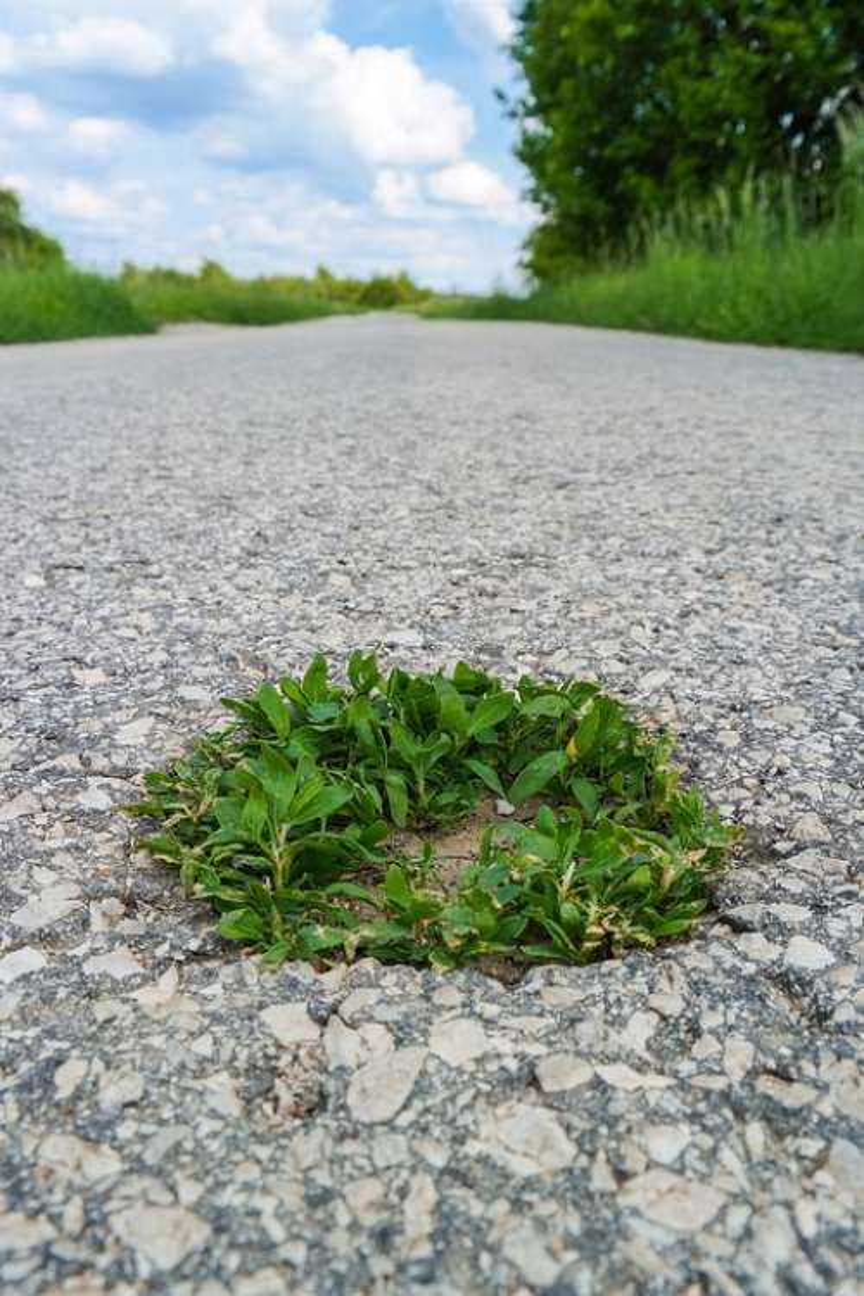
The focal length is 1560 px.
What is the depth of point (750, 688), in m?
0.647
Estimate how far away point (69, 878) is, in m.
0.505
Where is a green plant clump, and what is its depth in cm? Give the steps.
Location: (427, 771)
Opposite edges: (127, 807), (733, 838)
Size in pixels = √((733 − 127)² + (838 − 807)²) = 607 px
True size ≈ 20.4 cm
Depth = focal length × true size ÷ size in pixels = 1560 × 20.4 ÷ 607 = 52.4 cm
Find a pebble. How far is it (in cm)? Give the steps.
Location: (384, 1086)
Opposite edges: (353, 1117), (420, 1049)
Size in pixels = √((420 − 353)² + (1117 − 1049)²) = 95 px
True size ≈ 2.6 cm
Depth = focal length × true size ÷ size in pixels = 1560 × 2.6 ÷ 95 = 42.7 cm
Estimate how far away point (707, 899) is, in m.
0.502
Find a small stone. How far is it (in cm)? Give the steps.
Location: (673, 1200)
Opposite edges: (622, 1189), (719, 1210)
Size in pixels = √((719 − 622)² + (1210 − 1189)²) = 99 px
True size ≈ 2.5 cm
Depth = focal length × true size ÷ size in pixels = 1560 × 2.5 ÷ 99 = 39.4 cm
